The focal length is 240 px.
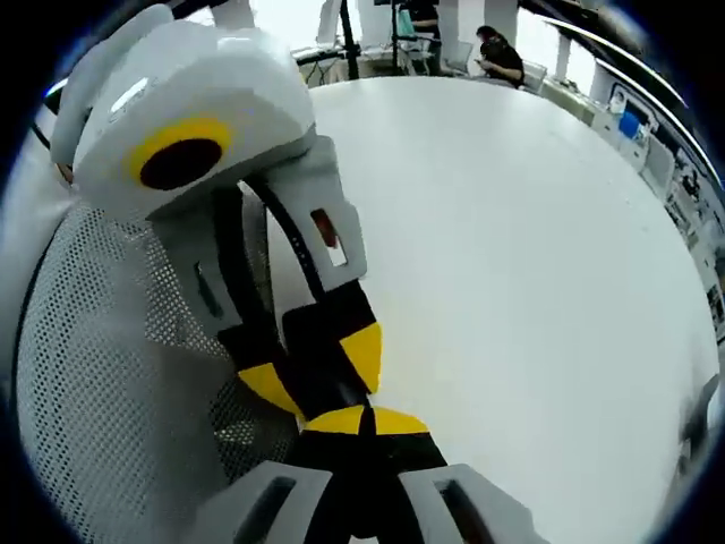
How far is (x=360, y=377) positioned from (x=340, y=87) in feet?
2.246

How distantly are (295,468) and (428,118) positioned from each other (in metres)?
0.457

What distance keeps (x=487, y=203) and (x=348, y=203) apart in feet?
0.616

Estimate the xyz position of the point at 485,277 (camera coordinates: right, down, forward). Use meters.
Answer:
(0.095, -0.010, 0.172)

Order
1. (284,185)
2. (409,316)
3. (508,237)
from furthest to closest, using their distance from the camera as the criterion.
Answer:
1. (508,237)
2. (409,316)
3. (284,185)

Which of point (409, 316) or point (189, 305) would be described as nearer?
point (189, 305)

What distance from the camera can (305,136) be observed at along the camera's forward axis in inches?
2.48

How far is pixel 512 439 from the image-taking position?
4.44 inches

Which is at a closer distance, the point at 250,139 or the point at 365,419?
the point at 250,139

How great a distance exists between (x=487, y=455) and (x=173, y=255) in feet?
0.664

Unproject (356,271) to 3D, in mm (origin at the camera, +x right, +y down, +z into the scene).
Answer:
(-4, -8, 101)

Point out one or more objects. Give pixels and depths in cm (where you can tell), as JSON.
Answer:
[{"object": "remote", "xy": [321, 346], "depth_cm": 13.4}, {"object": "person", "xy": [499, 51]}, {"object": "wide white table", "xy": [510, 283], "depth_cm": 16.8}]

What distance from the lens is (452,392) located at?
13.4 cm

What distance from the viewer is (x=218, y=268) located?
8.6 cm

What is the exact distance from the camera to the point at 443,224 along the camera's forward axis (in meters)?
0.200

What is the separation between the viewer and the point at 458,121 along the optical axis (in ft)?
1.044

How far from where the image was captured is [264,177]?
0.078m

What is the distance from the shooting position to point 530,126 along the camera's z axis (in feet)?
1.105
